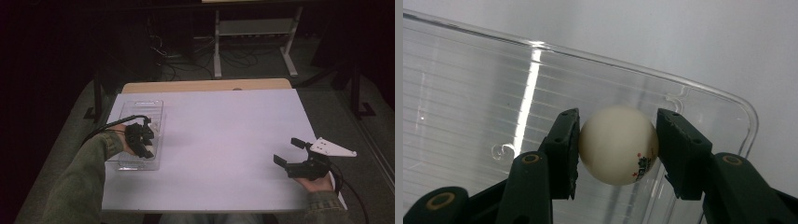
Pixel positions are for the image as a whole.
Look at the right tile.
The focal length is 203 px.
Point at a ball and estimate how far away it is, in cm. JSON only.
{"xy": [617, 145], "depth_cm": 7.5}
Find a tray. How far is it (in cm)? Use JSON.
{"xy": [473, 89], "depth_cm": 16.4}
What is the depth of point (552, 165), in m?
0.071
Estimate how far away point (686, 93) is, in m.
0.157
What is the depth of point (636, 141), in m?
0.077
